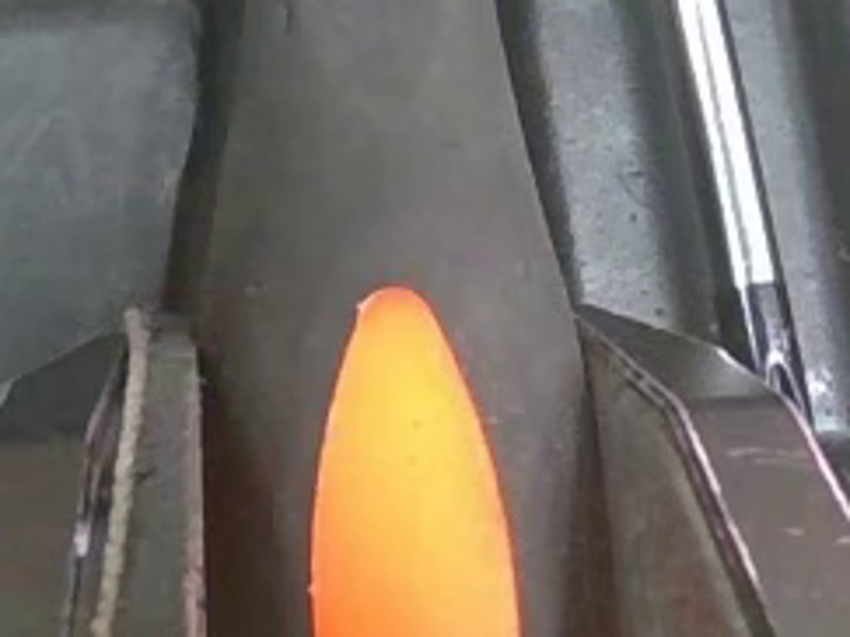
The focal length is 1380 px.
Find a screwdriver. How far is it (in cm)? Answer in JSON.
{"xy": [414, 537], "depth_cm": 7.4}
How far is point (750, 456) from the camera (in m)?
0.076
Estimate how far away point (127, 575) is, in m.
0.070
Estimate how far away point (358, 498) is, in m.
0.075
